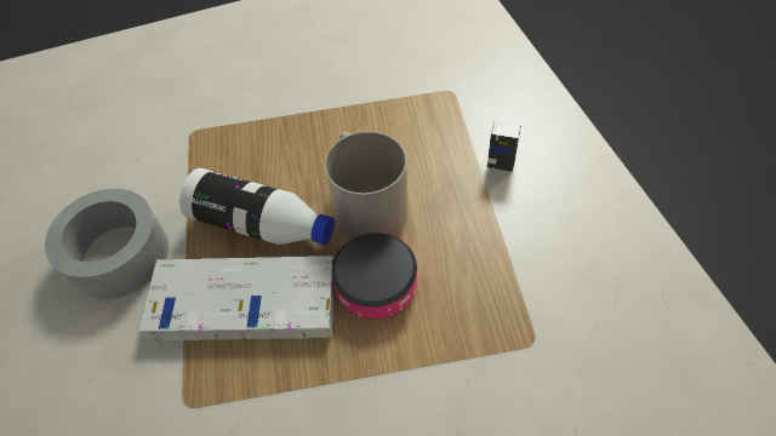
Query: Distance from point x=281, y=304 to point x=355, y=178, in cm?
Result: About 17.3 cm.
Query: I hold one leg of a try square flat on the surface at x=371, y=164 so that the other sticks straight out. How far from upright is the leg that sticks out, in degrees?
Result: About 90°.
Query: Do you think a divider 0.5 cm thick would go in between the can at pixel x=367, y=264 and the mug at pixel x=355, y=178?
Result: Yes.
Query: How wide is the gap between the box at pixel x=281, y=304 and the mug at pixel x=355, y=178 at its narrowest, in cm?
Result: About 3.7 cm.
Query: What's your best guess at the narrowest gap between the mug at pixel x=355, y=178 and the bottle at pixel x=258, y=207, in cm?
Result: About 0.6 cm.
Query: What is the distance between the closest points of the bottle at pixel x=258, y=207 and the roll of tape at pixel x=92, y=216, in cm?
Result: About 2.6 cm.
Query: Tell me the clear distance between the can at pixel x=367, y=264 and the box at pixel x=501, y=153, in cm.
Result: About 15.4 cm.
